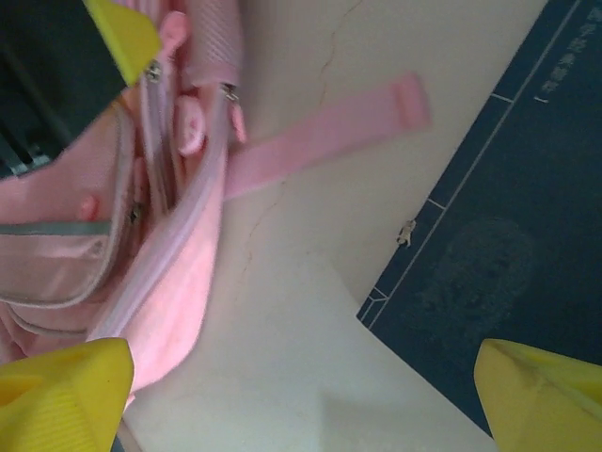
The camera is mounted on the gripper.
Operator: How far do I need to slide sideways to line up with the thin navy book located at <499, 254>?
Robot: Right: 7.9 cm.
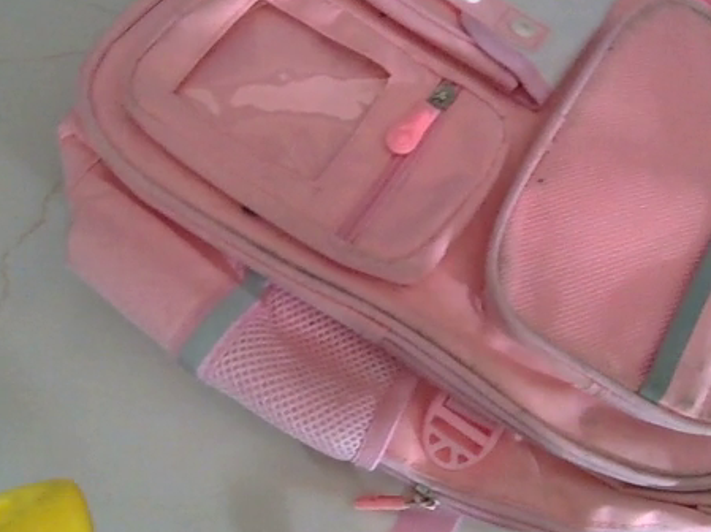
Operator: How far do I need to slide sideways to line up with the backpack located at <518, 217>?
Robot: Right: 5.1 cm.
